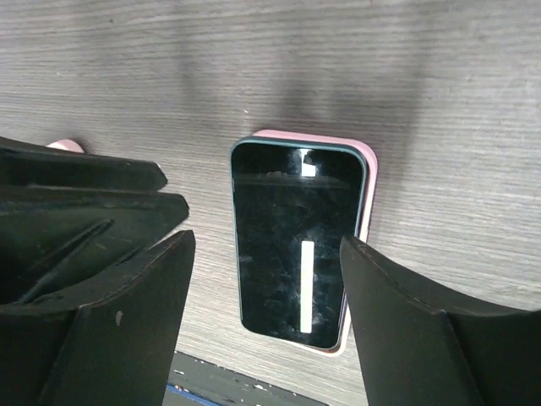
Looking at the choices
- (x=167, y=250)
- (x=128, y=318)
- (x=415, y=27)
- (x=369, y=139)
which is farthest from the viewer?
(x=369, y=139)

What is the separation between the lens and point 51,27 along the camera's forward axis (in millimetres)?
215

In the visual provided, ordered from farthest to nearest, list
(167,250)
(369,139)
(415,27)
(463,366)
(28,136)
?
(28,136) → (369,139) → (415,27) → (167,250) → (463,366)

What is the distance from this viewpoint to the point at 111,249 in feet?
0.463

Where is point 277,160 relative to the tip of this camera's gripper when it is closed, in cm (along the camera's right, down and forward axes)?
(0.6, -3.9, 1.9)

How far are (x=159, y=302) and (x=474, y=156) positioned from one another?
0.496ft

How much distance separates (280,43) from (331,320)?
162mm

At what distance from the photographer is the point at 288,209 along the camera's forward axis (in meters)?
0.179

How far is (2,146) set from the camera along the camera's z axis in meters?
0.138

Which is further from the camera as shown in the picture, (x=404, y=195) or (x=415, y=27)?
(x=404, y=195)

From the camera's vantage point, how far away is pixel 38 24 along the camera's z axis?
218 millimetres

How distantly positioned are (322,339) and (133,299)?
160 mm

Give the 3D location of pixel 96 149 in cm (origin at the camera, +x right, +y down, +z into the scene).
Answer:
(-13.1, -4.0, 24.6)

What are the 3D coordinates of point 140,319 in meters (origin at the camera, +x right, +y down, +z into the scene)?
(-0.036, 0.032, 0.091)

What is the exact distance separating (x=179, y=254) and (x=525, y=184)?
15.8cm

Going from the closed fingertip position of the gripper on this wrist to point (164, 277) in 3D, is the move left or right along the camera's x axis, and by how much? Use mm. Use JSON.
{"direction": "left", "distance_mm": 33}

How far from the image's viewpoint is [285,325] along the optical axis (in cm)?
22.0

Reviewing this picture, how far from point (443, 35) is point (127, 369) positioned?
169mm

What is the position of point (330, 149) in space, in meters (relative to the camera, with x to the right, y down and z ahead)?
(0.028, -0.025, 0.157)

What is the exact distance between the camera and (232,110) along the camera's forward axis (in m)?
0.192

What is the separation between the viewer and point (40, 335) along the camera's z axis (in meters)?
0.052

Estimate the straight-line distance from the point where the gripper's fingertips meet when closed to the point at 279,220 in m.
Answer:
0.037

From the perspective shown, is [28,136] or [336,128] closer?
[336,128]

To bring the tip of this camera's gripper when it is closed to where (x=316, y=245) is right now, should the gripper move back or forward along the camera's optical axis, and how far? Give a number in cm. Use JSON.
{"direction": "forward", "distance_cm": 3.5}

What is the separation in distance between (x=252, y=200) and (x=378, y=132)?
75 millimetres

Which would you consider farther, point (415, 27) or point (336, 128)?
point (336, 128)

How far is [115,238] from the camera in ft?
0.460
